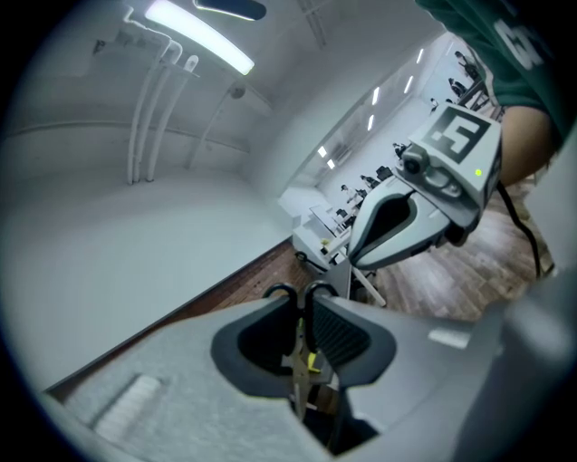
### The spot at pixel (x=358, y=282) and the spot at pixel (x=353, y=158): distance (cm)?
529.9 centimetres

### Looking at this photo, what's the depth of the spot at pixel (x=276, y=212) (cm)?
240.5 centimetres

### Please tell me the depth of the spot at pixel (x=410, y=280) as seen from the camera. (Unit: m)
1.229 metres

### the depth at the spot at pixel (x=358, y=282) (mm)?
1775 millimetres

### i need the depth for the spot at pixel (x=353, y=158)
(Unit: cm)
502.0 centimetres

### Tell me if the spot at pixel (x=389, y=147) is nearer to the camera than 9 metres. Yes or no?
Yes

